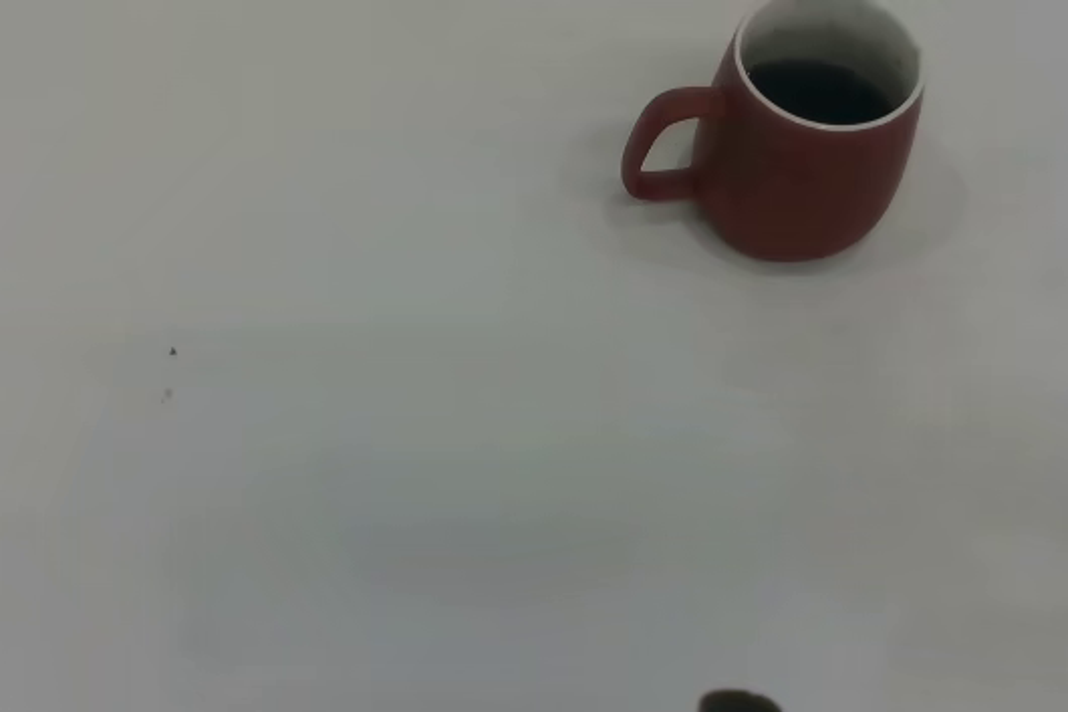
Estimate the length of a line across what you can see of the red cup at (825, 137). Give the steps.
True size: about 9.1 cm
Edge pixels: (714, 78), (901, 177)
Size in pixels = sqrt((901 - 714)^2 + (177 - 78)^2) = 212 px
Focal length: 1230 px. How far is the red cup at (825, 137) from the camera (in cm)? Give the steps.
Depth = focal length * true size / size in pixels = 1230 * 9.1 / 212 = 52.8 cm
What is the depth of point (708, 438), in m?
0.535
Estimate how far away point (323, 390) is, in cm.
54.8
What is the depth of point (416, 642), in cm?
49.6
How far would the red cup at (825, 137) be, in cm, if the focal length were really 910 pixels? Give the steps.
Depth = focal length * true size / size in pixels = 910 * 9.1 / 212 = 39.1 cm
